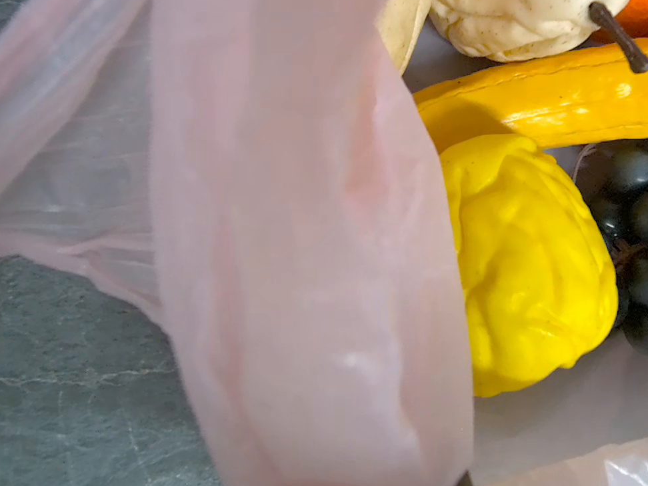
quick check: the beige fruit at (407, 6) or point (16, 471) closer to cam?
1. point (16, 471)
2. the beige fruit at (407, 6)
Answer:
2. the beige fruit at (407, 6)
Quick one: depth of point (138, 371)?
1. 27.5 centimetres
2. 47.5 centimetres
3. 82.2 centimetres
4. 15.9 centimetres
Answer:
4. 15.9 centimetres
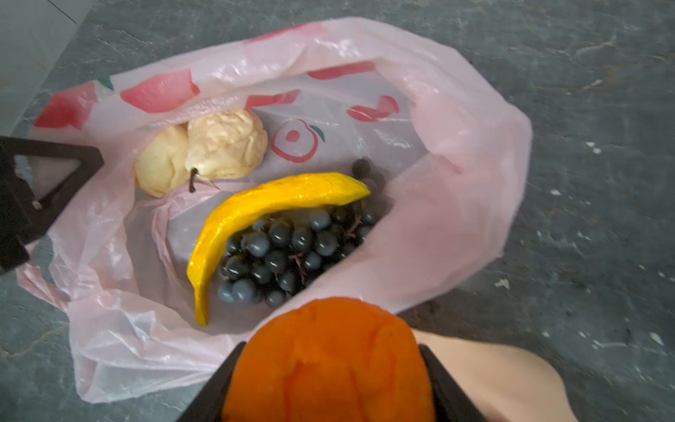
quick check: point (106, 114) or point (592, 80) closer to cam?
1. point (106, 114)
2. point (592, 80)
Answer:
1. point (106, 114)
Quick one: depth of the grapes at (288, 247)?
1. 21.3 centimetres
2. 37.3 centimetres
Answer:
1. 21.3 centimetres
